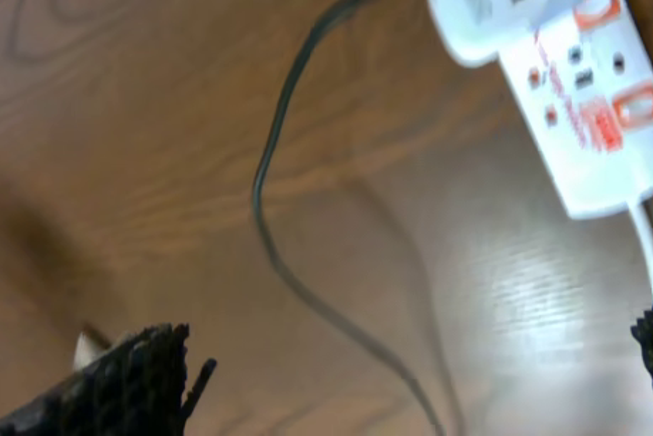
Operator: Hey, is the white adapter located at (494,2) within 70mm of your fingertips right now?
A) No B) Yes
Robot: A) No
